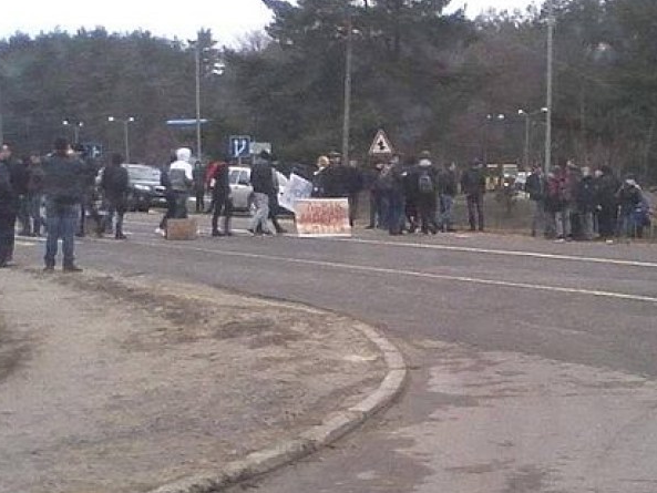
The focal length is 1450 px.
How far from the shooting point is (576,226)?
97.3ft

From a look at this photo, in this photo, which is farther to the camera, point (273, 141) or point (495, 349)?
point (273, 141)

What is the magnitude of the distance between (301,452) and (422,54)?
54051mm

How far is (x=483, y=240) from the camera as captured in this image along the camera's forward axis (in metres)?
27.9

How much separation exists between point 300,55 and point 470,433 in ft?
171

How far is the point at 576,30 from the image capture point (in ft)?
237

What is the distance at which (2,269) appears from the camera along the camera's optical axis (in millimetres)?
21040

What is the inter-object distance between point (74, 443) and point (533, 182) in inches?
853

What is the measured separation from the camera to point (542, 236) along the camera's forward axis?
30125 millimetres

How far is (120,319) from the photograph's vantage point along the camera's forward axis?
15530mm

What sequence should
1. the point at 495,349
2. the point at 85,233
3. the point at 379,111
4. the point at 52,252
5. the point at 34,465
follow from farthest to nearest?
the point at 379,111, the point at 85,233, the point at 52,252, the point at 495,349, the point at 34,465

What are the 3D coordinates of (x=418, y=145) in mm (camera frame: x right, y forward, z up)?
(3928, 63710, 4415)

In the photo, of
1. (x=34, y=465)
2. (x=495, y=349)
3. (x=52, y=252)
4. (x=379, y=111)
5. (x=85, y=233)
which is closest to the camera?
(x=34, y=465)

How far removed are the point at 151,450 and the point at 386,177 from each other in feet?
69.2

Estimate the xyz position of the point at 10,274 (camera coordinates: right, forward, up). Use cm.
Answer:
(-449, 2037, -39)

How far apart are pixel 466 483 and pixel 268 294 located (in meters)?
9.72

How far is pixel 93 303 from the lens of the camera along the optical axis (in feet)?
55.6

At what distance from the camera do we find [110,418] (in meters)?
10.3

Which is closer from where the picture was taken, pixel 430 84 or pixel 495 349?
pixel 495 349

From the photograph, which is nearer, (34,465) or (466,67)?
(34,465)

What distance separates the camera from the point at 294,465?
9.04 metres

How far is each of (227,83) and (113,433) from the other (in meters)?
62.9

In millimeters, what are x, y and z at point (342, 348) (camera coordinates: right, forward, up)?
(132, 13354, -938)
